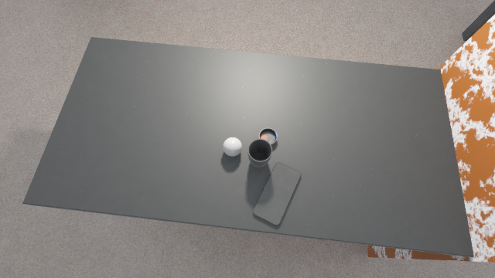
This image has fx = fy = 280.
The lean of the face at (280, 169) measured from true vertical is 90°.
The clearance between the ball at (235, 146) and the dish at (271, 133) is 5.4 cm.
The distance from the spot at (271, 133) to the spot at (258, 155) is 7.8 cm.
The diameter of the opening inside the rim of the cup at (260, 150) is 5.8 cm.
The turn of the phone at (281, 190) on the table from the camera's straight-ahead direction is 26°.
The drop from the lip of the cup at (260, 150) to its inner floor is 8.0 cm.
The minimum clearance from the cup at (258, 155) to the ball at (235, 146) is 2.4 cm.
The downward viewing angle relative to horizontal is 68°.
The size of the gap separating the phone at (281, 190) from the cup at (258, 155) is 2.2 cm.
